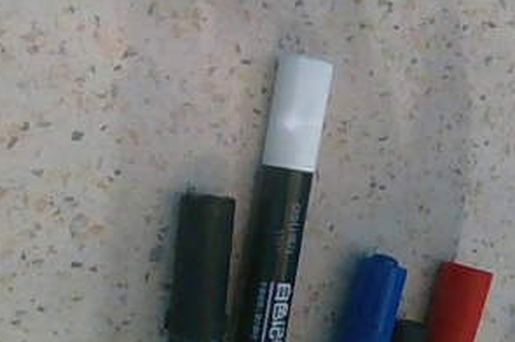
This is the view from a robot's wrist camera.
Scanning this image right to left, as in Arabic, would you reach the blue cap at (363, 335) after or before the centre?
[A] after [B] before
[B]
A point one quarter of the way from the black pen cap at (205, 225) toward the blue cap at (363, 335) lies on which side of the black pen cap at (205, 225), right or left?
[A] right [B] left
[A]
If the photo is rotated 180 degrees, on which side of the white cap at (302, 86) does the black pen cap at (205, 225) appear, left or right?
[A] left [B] right
[B]
